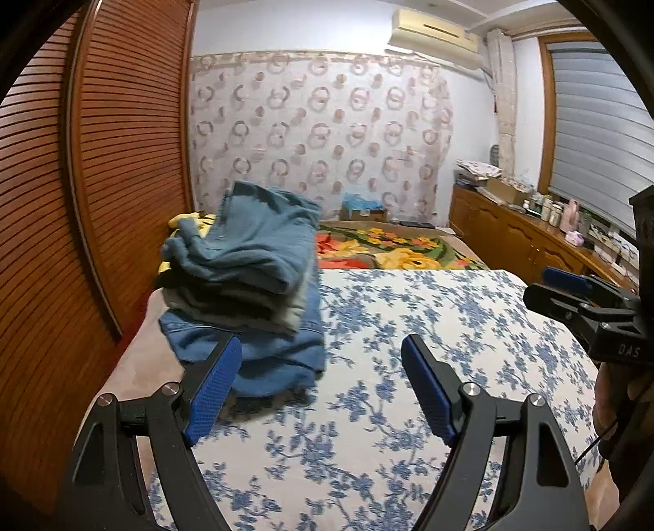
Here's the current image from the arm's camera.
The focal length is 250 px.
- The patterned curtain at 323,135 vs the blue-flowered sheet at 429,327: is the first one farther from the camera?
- Yes
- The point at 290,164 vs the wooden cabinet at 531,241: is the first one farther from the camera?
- Yes
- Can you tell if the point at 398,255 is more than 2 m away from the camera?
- No
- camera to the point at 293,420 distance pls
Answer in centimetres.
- About 24 cm
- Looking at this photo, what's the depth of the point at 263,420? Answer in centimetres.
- About 23 cm
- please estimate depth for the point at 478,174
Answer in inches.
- About 69 in
